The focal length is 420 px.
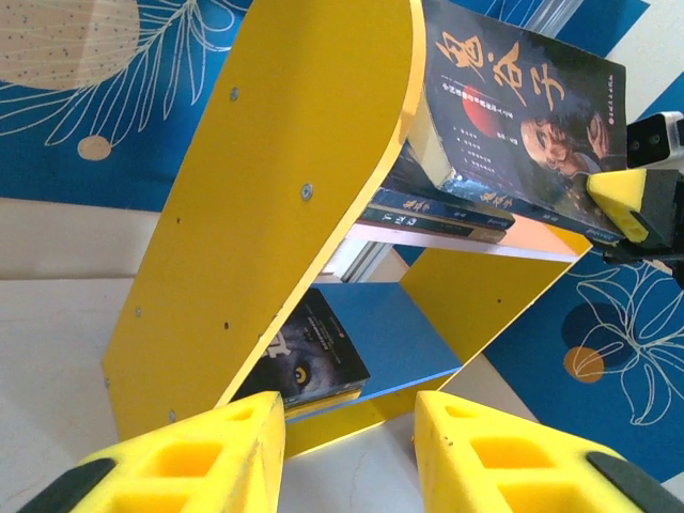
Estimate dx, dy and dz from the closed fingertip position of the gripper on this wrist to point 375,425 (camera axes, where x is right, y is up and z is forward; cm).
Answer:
(5.4, -25.2, 61.3)

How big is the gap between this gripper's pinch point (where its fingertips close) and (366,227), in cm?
18.0

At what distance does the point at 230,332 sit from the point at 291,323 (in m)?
0.177

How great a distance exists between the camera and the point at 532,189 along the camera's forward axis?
0.278 meters

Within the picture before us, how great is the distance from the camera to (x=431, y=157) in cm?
24.0

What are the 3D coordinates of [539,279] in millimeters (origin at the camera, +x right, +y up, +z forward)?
(303, -36, 645)

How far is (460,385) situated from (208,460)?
857 mm

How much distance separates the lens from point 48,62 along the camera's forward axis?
41.9 centimetres

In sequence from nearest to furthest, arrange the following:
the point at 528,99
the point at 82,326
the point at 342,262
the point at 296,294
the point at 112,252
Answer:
the point at 296,294, the point at 528,99, the point at 82,326, the point at 112,252, the point at 342,262

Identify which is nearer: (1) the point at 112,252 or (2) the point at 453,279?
(1) the point at 112,252

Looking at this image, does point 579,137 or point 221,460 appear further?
point 579,137

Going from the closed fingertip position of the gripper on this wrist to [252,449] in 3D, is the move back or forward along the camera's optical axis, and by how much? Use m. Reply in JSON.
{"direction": "back", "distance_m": 0.026}

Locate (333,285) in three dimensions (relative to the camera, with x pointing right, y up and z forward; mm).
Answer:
(-14, -49, 688)

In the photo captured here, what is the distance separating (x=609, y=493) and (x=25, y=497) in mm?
523

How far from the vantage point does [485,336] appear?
0.702 m

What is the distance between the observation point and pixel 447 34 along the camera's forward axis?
0.916 ft

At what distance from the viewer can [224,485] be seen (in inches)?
2.25

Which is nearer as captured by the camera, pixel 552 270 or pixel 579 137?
pixel 579 137

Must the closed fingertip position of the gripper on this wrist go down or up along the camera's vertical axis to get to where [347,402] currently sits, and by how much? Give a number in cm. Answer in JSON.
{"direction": "down", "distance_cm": 14.5}

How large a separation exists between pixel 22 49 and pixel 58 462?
1.361ft

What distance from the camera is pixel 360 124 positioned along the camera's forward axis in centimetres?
24.0

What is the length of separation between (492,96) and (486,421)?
266 millimetres

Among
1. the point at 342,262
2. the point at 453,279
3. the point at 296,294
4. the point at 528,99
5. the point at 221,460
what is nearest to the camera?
the point at 221,460

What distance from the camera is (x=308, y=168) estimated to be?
0.882 feet

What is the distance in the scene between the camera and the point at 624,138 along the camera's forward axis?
349mm

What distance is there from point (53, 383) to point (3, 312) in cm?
11.8

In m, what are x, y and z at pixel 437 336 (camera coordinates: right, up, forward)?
(0.170, -0.143, 0.751)
